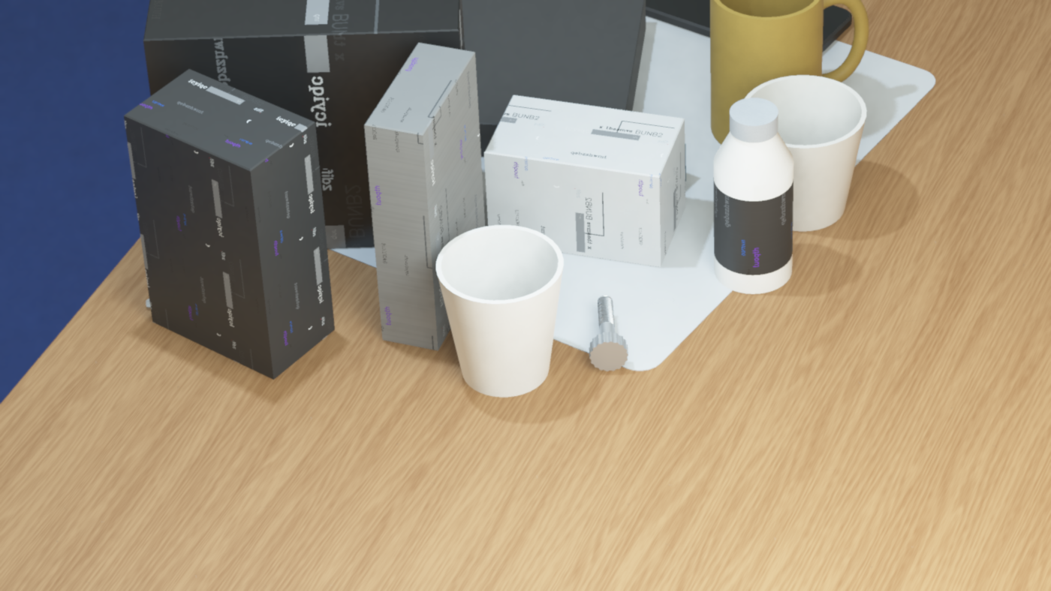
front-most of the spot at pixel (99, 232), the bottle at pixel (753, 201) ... the bottle at pixel (753, 201)
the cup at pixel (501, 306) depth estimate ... 1.98 metres
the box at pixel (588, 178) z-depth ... 2.10 metres
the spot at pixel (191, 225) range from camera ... 2.03 metres
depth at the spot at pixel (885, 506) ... 1.95 metres
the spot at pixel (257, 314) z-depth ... 2.03 metres
